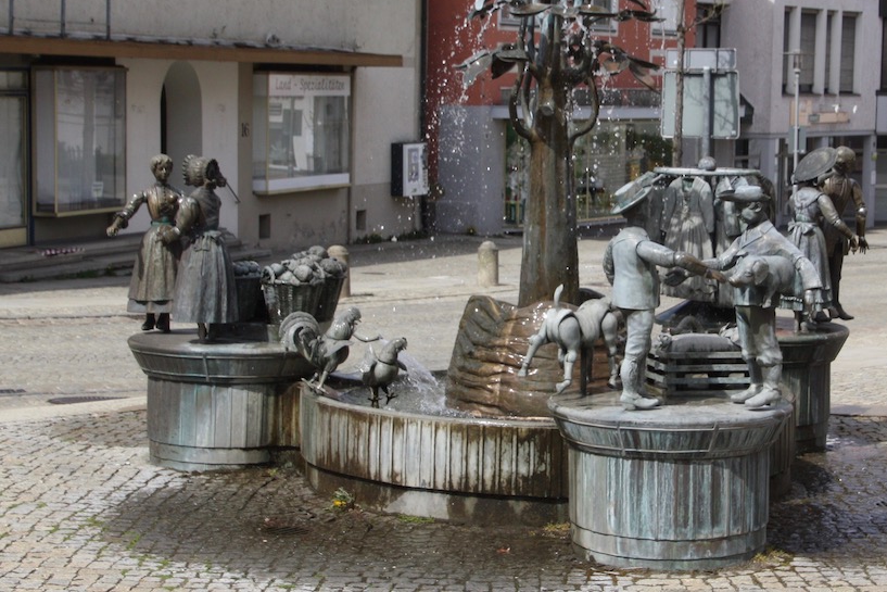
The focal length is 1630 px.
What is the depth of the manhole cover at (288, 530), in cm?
907.0
